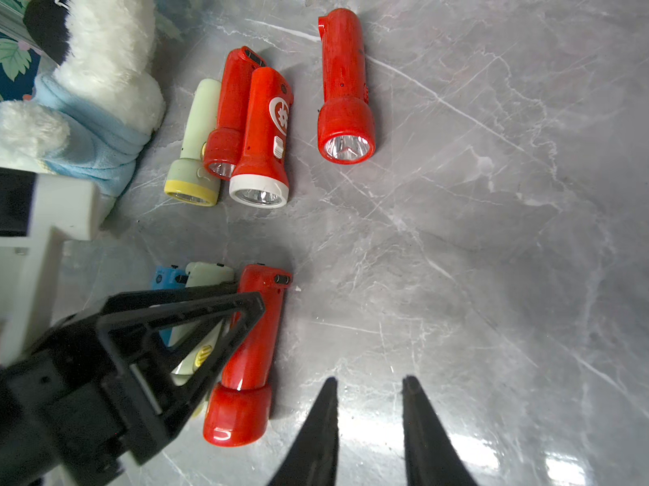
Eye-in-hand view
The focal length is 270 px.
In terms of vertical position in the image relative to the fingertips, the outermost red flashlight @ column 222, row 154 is further up.
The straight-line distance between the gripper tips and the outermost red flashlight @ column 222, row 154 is 228 mm.
